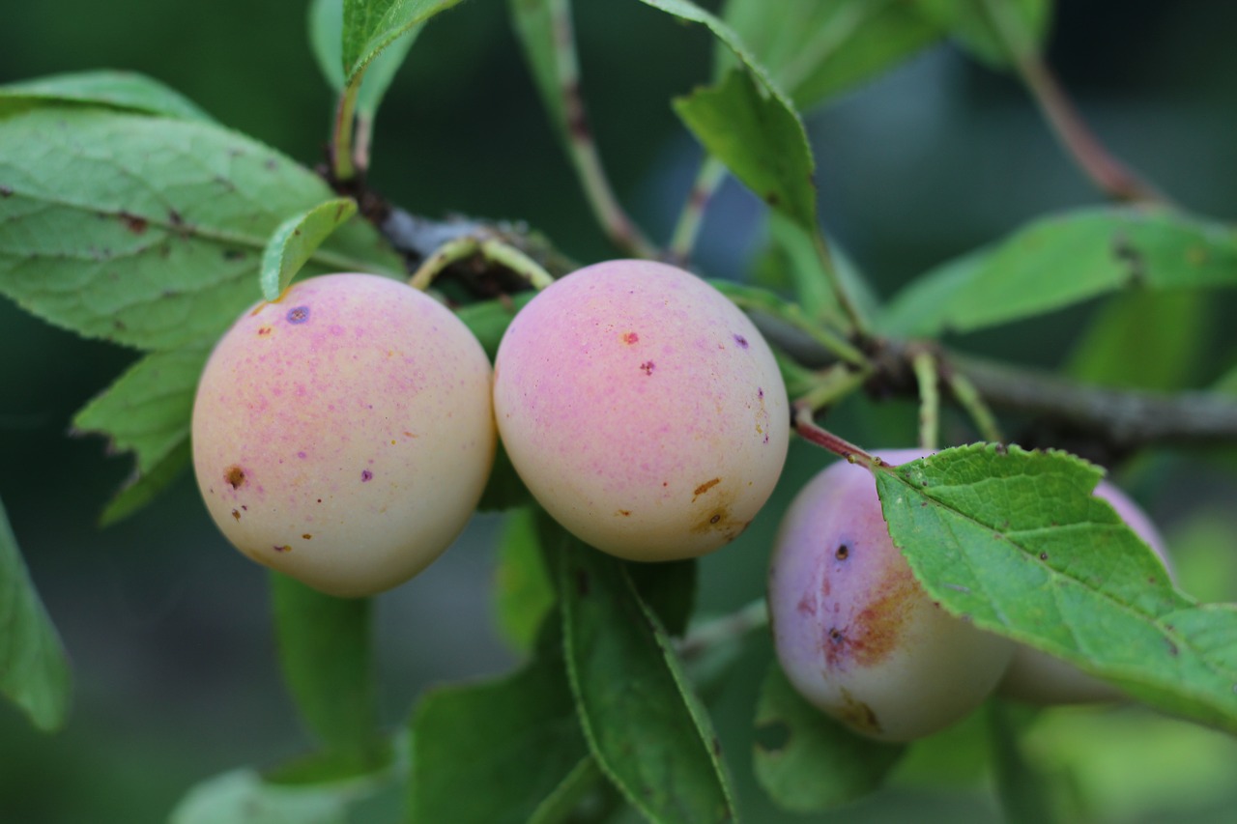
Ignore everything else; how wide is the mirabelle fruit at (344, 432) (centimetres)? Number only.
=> 3.0
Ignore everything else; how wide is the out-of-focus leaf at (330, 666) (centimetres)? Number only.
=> 1.2
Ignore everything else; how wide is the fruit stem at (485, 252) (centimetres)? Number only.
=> 0.2
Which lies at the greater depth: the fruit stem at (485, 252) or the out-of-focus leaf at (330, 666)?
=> out-of-focus leaf
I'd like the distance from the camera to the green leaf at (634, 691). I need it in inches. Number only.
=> 5.8
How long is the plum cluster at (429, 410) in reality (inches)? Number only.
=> 2.2
